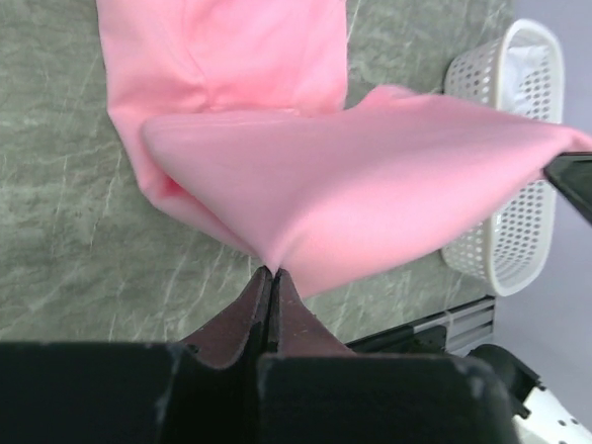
[request] Estimate, in the real 3D scene, the distance from the spot at (x=441, y=159) to the spot at (x=233, y=339). (Unit: millimetres) Use a full sentence.
[reply] The segment joining the spot at (x=441, y=159) and the spot at (x=233, y=339) has a length of 147 millimeters.
[request] How much extra depth does the spot at (x=473, y=272) have over the spot at (x=559, y=180) (millimetres)? Use a full sentence.
[reply] The range offset of the spot at (x=473, y=272) beyond the spot at (x=559, y=180) is 305 millimeters.
[request] What is the distance between the camera and the spot at (x=441, y=159) (millimetres)? Use a full sentence.
[reply] Along the camera's viewing axis, the spot at (x=441, y=159) is 190 millimeters out.
[request] How far is the spot at (x=561, y=338) from me, looking through this camera (millimetres)? Use a full sentence.
[reply] Judging by eye, the spot at (x=561, y=338) is 658 millimeters from the camera.
